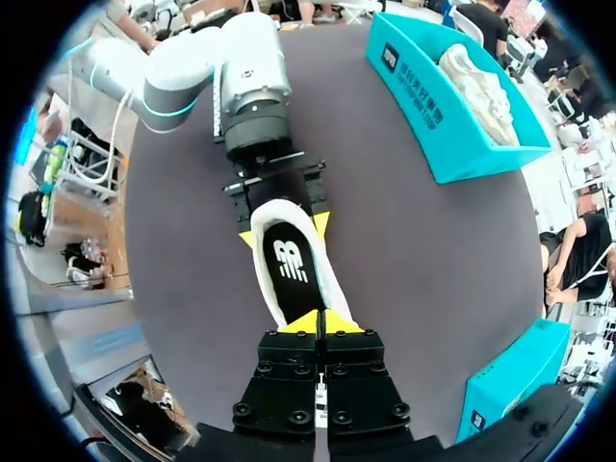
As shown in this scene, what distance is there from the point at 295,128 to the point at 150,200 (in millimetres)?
325

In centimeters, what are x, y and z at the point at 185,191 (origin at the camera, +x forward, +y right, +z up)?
(30.1, -24.9, 8.3)

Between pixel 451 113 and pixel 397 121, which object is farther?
pixel 397 121

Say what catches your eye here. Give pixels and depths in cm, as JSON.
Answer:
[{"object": "insole", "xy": [291, 270], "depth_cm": 25.0}]

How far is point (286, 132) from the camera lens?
0.172 meters

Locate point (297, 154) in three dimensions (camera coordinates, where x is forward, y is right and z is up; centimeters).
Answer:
(22.7, -2.9, 9.8)

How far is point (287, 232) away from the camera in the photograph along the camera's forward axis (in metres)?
0.249

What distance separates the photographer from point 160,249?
29.0 cm

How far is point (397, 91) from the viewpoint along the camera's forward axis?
0.979 ft

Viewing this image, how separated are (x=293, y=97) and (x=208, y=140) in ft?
0.596

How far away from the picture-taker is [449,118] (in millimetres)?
211

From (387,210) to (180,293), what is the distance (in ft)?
1.231

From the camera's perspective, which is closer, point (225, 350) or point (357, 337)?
point (357, 337)

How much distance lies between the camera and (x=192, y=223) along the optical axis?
29.5 cm

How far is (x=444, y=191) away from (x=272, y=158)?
28.3cm

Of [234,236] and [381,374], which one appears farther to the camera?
[234,236]

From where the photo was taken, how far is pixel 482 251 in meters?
0.291

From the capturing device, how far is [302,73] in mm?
328
